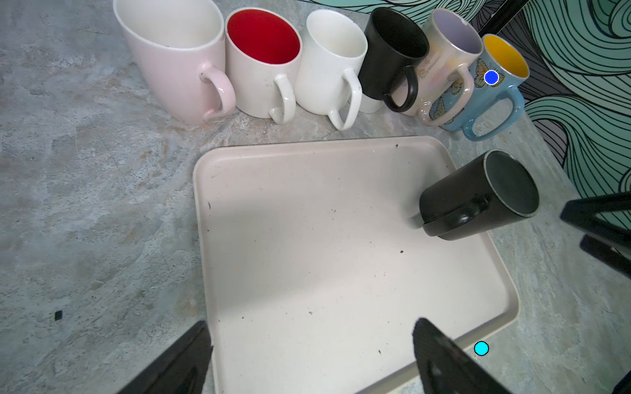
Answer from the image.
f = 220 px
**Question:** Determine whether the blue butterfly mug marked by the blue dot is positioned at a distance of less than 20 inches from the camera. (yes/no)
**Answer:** Yes.

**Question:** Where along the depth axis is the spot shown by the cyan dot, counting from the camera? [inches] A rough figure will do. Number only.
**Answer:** 11

